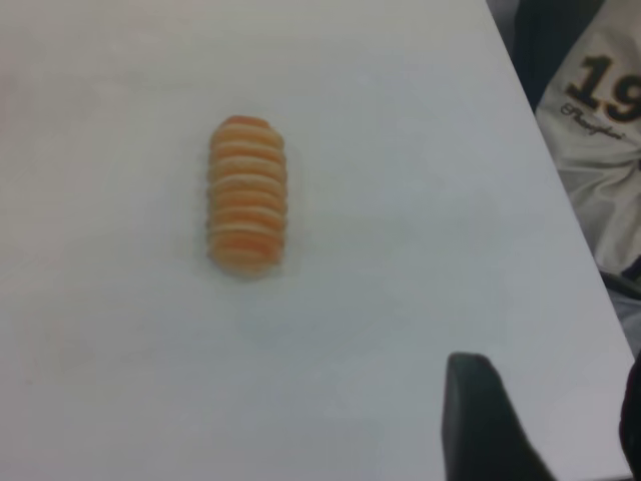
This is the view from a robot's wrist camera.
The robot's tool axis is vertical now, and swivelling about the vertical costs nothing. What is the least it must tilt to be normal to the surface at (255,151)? approx. 11°
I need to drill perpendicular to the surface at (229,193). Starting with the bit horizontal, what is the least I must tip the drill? approx. 72°
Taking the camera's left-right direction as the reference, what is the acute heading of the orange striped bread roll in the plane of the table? approx. 88°
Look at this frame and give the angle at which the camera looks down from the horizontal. approx. 58°
